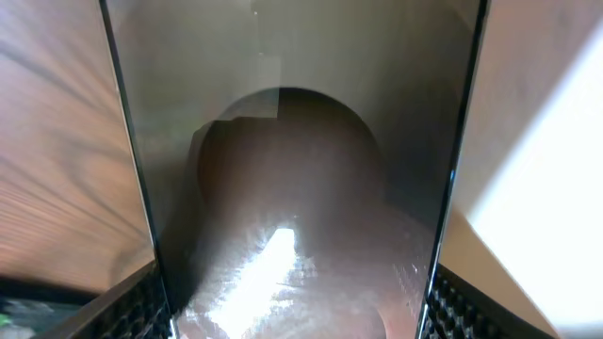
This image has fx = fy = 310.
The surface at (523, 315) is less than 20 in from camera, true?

no

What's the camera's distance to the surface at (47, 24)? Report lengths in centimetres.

16.0 cm

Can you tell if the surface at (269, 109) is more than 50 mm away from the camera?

yes

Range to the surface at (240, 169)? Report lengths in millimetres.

81 mm

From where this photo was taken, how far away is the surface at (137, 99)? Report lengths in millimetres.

76 mm

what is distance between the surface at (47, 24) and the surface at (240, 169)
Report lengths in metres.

0.162 m

